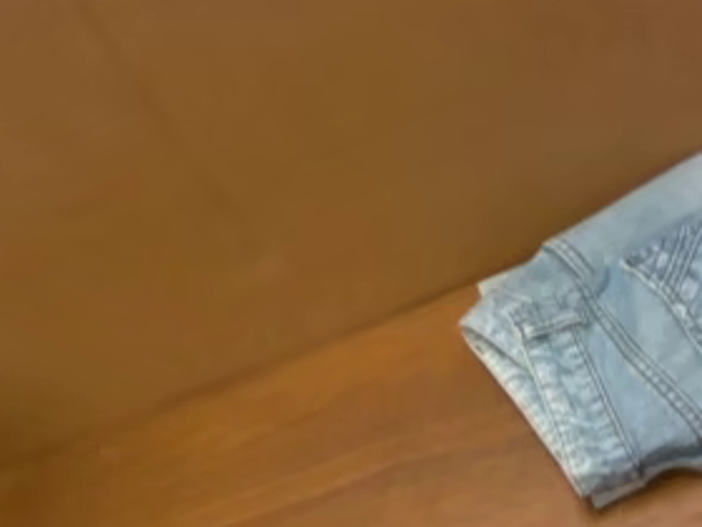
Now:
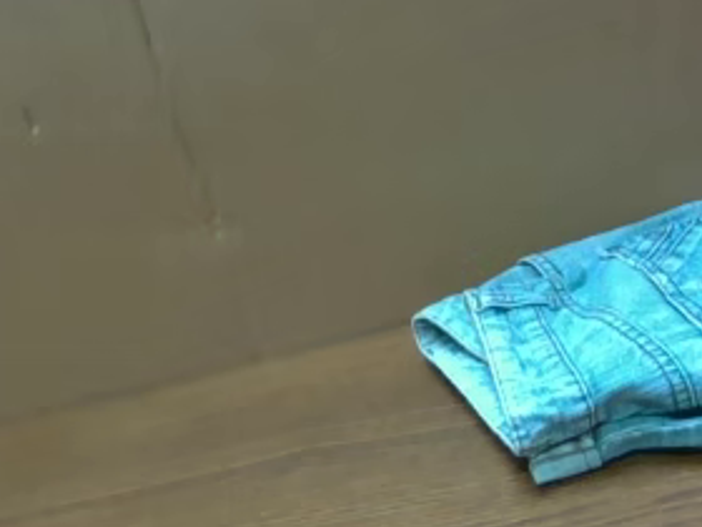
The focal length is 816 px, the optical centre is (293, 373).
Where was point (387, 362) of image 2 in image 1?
[438, 347]
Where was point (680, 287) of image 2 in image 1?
[698, 320]
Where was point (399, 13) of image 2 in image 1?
[407, 62]
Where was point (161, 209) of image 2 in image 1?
[211, 258]
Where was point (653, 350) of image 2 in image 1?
[681, 406]
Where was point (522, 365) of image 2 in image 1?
[571, 404]
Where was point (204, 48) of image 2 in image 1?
[225, 129]
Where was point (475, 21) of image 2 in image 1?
[481, 53]
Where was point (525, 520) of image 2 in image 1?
out of view
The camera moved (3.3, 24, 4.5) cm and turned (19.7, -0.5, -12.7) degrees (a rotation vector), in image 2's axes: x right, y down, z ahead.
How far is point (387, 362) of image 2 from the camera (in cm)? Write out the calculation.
Same point in image 1: (438, 347)
Lens distortion: small
With the camera's turn undone = (438, 347) rotated by (-19.7, 0.5, 12.7) degrees = (424, 670)
Parallax in y = 670 - 362 = 308 px
Pixels from centre = 670 - 373 = 297 px
Depth = (focal length · move down - pixels from centre · move ahead) / parallax = (816 · 24 - 297 · 4.5) / 308 = (19584 - 1336.5) / 308 = 18247.5 / 308 = 59.2 cm
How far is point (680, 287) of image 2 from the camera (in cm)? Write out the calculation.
Same point in image 1: (698, 320)
Lens distortion: small
With the camera's turn undone = (698, 320) rotated by (-19.7, 0.5, 12.7) degrees = (700, 704)
Parallax in y = 704 - 287 = 417 px
Pixels from centre = 704 - 373 = 331 px
Depth = (focal length · move down - pixels from centre · move ahead) / parallax = (816 · 24 - 331 · 4.5) / 417 = (19584 - 1489.5) / 417 = 18094.5 / 417 = 43.4 cm
